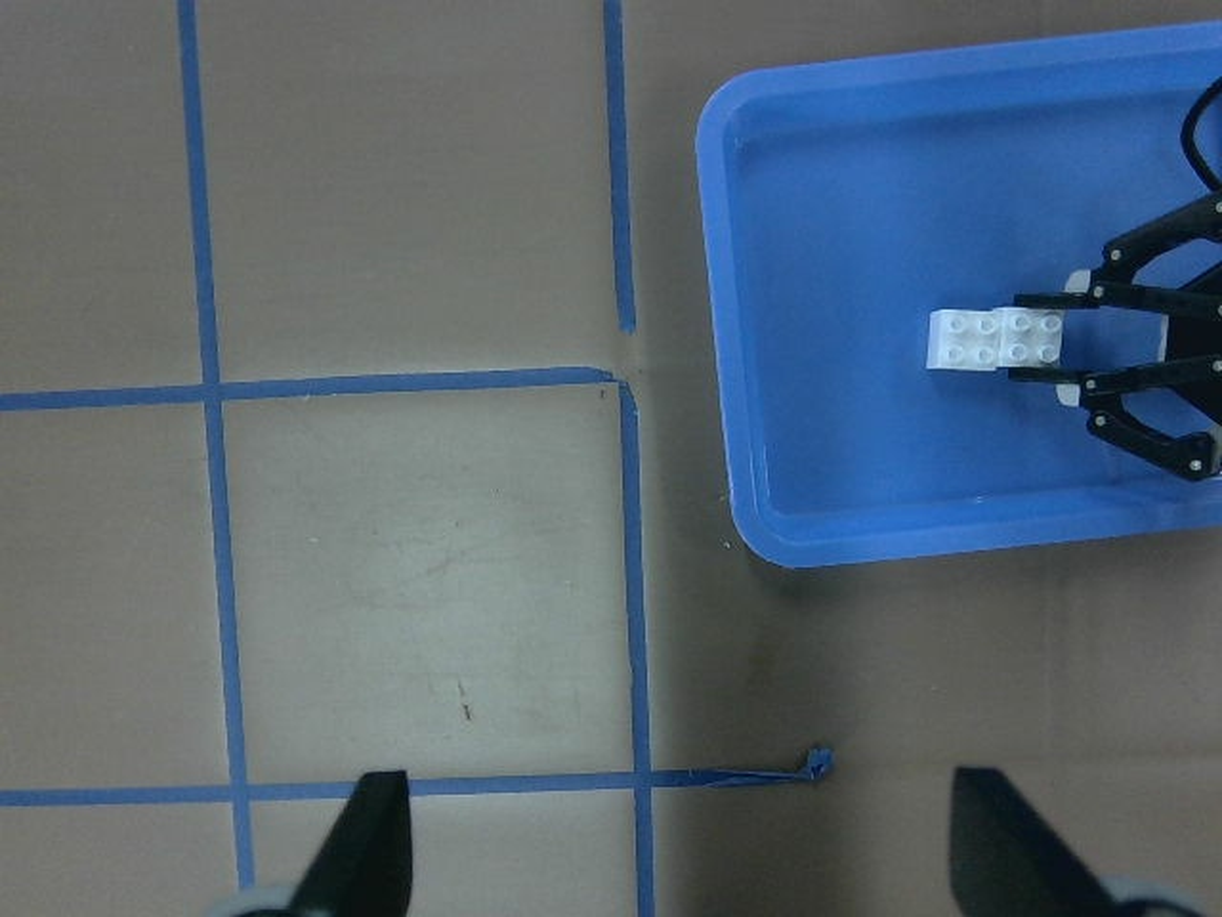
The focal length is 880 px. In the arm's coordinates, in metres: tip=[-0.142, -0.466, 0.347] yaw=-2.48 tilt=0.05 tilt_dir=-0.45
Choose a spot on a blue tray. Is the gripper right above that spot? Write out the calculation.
Blue tray: pixel (881, 191)
Where the gripper would land: (651, 521)
Gap right in the picture ≈ 0.132 m
Gap up in the picture ≈ 0.186 m
Picture right, in the arm's axes = (cos(yaw), sin(yaw)) = (cos(-2.48), sin(-2.48)) = (-0.789, -0.614)
Picture up, in the arm's axes = (-sin(yaw), cos(yaw)) = (0.614, -0.789)
Move = gap right × picture right + gap up × picture up = 0.132 × (-0.789, -0.614) + 0.186 × (0.614, -0.789) = (0.010, -0.228) m
Goal = tip + move = (-0.142, -0.466) + (0.010, -0.228) = (-0.132, -0.694) m
Length of the move = √(0.010² + (-0.228)²) = 0.228 m
Lined up (within 0.02 m)? 0.228 ≥ 0.02, so no
